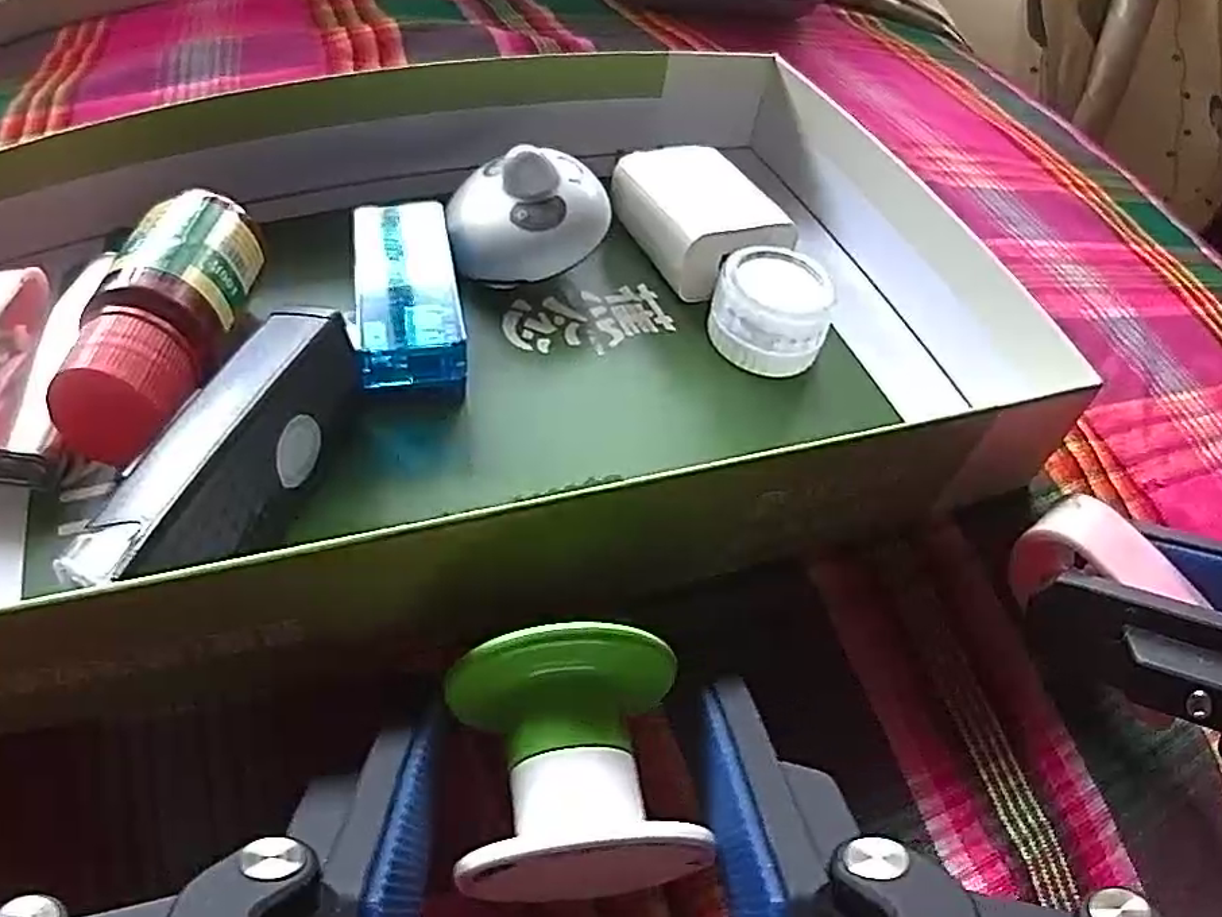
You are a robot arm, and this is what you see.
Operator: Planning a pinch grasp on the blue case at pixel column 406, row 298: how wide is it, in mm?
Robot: Around 22 millimeters.
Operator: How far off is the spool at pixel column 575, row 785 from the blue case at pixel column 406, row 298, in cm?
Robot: Around 10.6 centimeters.
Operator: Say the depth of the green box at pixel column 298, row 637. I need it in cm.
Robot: Around 11.6 centimeters.
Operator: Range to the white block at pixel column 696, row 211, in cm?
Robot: Around 18.7 centimeters.
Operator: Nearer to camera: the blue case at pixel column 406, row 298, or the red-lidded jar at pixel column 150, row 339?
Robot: The red-lidded jar.
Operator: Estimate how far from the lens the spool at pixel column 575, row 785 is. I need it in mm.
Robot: Around 99 millimeters.
